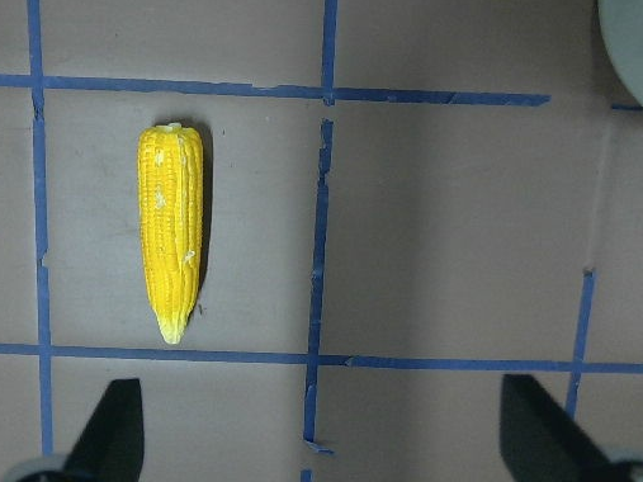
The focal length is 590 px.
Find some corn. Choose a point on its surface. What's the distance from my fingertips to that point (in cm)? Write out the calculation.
Where the fingertips would meet: at (316, 390), depth ~ 16.0 cm
Corn: at (170, 149), depth ~ 44.4 cm
Forward = object depth - fingertip depth = 44.4 - 16.0 = 28.4 cm
Right of the fingertips ~ -8.8 cm
Down from the fingertips ~ -8.1 cm
Total distance = sqrt(forward**2 + right**2 + down**2) = sqrt(28.4**2 + (-8.8)**2 + (-8.1)**2) = 30.8 cm
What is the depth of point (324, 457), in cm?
54.6
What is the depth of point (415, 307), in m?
0.518
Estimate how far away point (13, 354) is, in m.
0.524
